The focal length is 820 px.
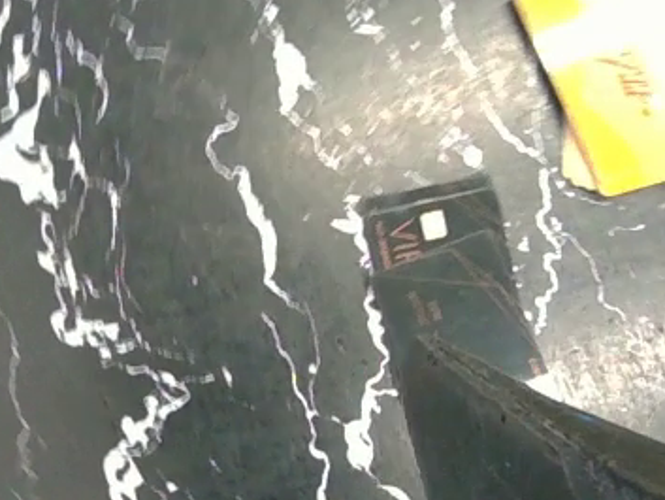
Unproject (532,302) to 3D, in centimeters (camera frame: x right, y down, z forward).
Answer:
(8.1, 2.2, 36.4)

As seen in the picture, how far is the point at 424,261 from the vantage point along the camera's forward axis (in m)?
0.360

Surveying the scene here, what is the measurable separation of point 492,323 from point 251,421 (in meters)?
0.111

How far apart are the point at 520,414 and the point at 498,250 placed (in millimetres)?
257

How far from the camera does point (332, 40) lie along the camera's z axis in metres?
0.358

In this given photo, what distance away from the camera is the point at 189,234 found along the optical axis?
358 millimetres

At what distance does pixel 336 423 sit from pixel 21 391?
14.4cm

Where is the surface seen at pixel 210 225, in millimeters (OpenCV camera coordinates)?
(-55, -11, 359)

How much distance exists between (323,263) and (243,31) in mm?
107

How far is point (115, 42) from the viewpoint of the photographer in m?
0.354

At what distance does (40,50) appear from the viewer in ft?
1.158

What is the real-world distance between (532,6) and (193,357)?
0.204 m

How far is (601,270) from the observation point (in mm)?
365

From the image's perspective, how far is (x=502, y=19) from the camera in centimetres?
36.0

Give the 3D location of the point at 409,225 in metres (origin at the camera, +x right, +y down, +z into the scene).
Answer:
(0.031, -0.010, 0.359)

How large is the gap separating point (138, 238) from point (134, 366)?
0.058 metres

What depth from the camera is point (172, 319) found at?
0.359m

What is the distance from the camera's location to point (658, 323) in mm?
366
